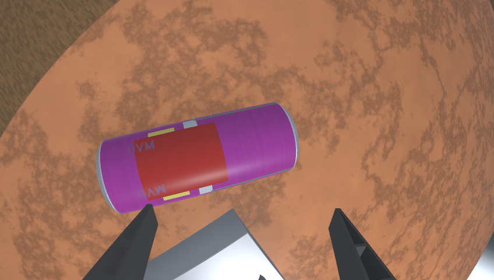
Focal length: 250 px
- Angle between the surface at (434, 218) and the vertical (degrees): 90
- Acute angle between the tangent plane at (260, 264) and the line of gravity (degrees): 90
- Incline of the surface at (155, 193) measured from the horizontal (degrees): 25
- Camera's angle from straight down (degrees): 18
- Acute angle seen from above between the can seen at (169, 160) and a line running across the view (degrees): 11
